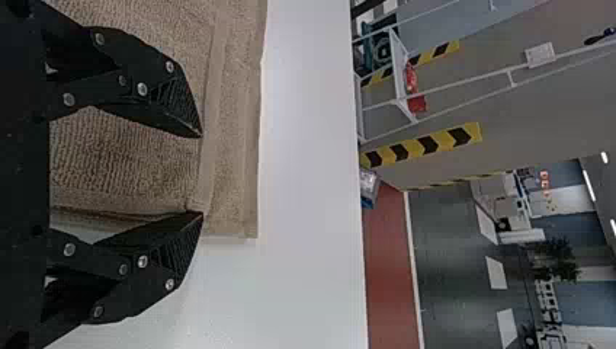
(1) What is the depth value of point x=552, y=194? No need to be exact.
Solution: Approximately 1035 centimetres.
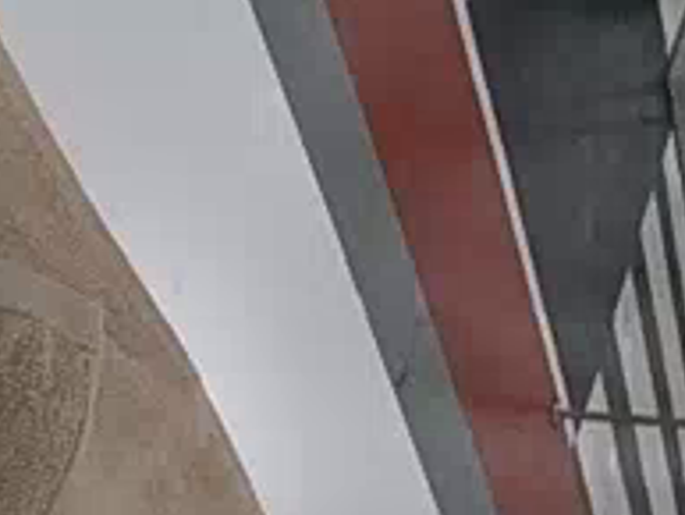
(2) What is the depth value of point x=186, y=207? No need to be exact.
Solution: Approximately 37 centimetres.
